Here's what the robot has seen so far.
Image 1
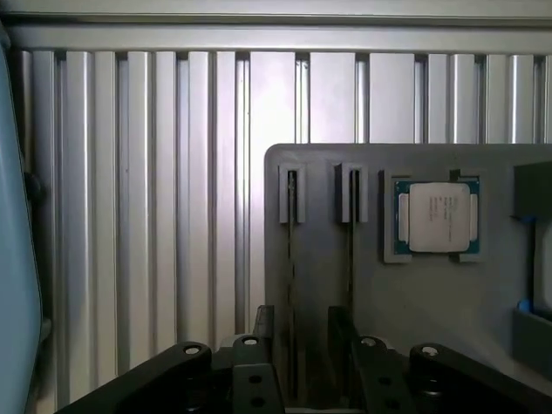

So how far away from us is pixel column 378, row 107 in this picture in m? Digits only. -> 0.228
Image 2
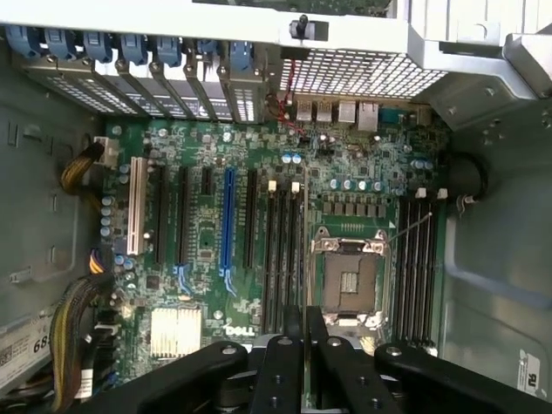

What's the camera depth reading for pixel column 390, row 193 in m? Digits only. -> 0.324
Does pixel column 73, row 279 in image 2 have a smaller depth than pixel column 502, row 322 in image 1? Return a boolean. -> false
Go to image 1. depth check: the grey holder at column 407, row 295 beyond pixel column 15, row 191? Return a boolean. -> true
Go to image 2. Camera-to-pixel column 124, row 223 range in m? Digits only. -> 0.313
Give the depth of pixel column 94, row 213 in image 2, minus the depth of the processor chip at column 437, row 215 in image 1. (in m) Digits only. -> 0.099
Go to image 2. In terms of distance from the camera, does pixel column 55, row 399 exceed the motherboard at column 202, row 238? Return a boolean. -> false
